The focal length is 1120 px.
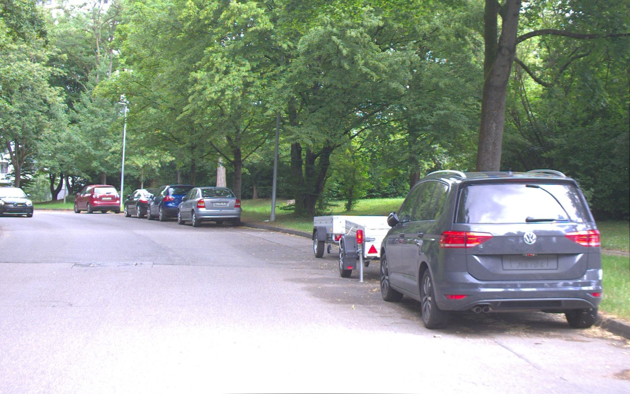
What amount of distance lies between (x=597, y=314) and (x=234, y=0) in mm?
28276

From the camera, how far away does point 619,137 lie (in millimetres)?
38126

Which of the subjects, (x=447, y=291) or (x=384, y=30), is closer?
(x=447, y=291)

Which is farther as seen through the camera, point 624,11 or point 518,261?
point 624,11

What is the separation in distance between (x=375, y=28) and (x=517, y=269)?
24.2 meters

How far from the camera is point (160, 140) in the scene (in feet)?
183

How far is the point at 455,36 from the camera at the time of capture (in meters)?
39.8

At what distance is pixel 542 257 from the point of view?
1087 cm

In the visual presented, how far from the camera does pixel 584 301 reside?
426 inches

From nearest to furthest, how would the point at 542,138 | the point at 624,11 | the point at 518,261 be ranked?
1. the point at 518,261
2. the point at 624,11
3. the point at 542,138

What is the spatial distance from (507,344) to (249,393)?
348 centimetres

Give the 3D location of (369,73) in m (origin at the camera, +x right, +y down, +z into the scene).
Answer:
(1.89, -3.94, 37.24)

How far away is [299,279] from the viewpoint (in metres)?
17.7

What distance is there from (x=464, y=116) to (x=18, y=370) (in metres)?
27.9

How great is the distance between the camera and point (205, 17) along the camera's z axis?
37.7m

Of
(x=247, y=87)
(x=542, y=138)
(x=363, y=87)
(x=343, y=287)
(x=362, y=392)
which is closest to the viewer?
(x=362, y=392)

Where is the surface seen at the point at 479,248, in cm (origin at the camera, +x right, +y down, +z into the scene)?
(162, 54, 1092)

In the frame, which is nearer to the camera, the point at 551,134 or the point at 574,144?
the point at 574,144

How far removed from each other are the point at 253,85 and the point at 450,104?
6255 millimetres

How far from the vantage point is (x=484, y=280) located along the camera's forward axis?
10.9 metres

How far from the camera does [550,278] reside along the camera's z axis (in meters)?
10.9

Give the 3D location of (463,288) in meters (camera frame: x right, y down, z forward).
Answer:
(1.46, 0.91, 10.88)

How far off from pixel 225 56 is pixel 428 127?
6953 mm
